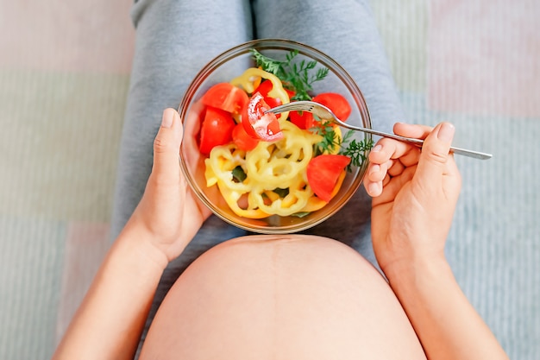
For my lab report, what is the width of the clear glass bowl? Say it as you would aloud.
Answer: seventeen centimetres
Tell me how long the metal fork is, end to end. Say it as you would aloud.
Answer: nineteen centimetres
Could you work out the distance between the clear glass bowl at (234, 70) and the metal fork at (332, 117)? Say it as you would aloud.
Answer: ten centimetres
How far into the scene is the clear glass bowl, counting from the camera? Say it as you would aloud.
Answer: sixty-seven centimetres
